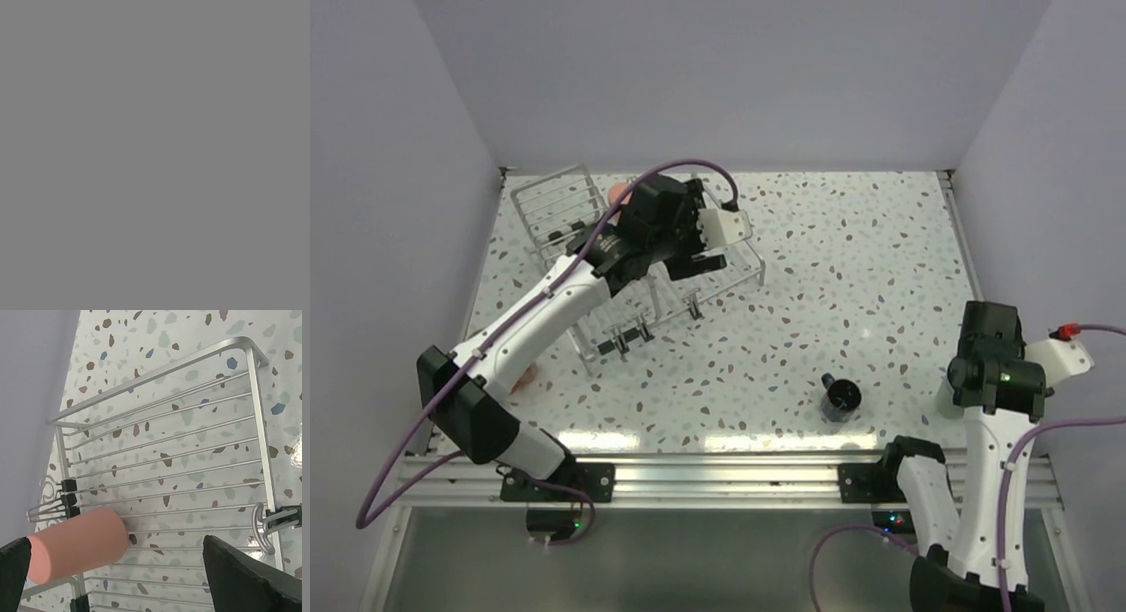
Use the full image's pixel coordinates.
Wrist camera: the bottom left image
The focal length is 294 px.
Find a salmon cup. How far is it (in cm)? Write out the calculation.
Pixel: (80, 543)
Opposite edges: (67, 521), (82, 572)
Apparent size = sqrt((82 - 67)**2 + (572 - 521)**2) = 53 px
Physical size ~ 6.8 cm
Distance from the camera = focal length * physical size / apparent size = 294 * 6.8 / 53 = 37.7 cm
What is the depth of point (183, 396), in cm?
38.4
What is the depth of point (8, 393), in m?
0.498
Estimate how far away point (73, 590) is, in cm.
45.0
